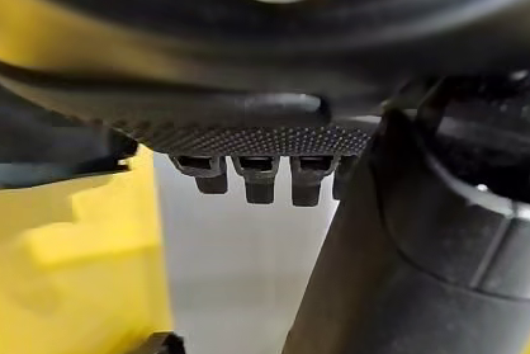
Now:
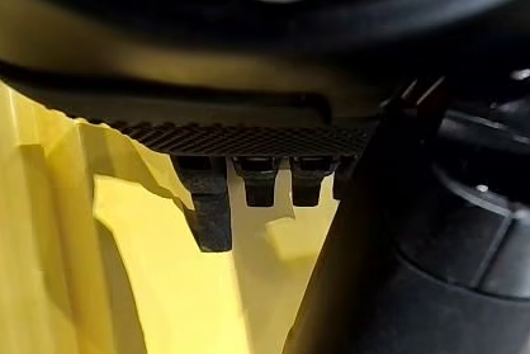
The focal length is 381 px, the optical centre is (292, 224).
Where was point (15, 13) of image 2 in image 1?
on the gripper
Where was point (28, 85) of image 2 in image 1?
on the gripper
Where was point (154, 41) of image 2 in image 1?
on the gripper
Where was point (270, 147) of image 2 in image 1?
on the gripper
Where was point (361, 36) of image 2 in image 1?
on the gripper
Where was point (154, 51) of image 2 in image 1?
on the gripper
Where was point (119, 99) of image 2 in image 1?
on the gripper
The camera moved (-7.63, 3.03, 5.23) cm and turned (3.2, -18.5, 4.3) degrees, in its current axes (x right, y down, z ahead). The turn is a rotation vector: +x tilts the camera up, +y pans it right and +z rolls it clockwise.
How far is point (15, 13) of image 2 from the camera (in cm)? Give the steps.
Same point in image 1: it moves with the camera, so can't triangulate
Estimated depth ≈ 4.3 cm
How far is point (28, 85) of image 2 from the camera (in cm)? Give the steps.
Same point in image 1: it moves with the camera, so can't triangulate
Estimated depth ≈ 5.3 cm
